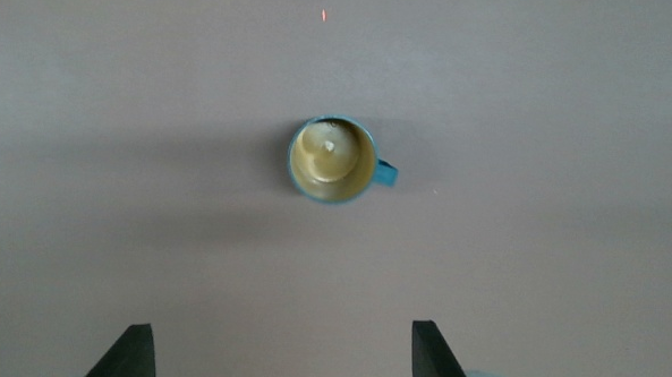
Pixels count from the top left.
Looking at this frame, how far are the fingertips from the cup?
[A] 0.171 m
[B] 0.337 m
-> B
